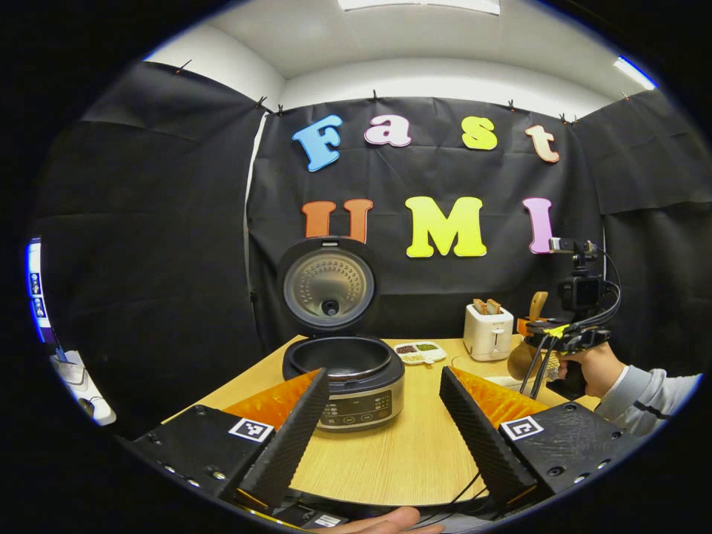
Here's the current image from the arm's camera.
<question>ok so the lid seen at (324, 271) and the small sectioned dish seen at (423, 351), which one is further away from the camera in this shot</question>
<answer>The small sectioned dish.</answer>
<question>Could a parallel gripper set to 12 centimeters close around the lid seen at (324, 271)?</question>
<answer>No.</answer>
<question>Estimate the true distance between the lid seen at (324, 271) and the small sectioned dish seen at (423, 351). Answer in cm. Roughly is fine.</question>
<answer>Roughly 44 centimeters.</answer>
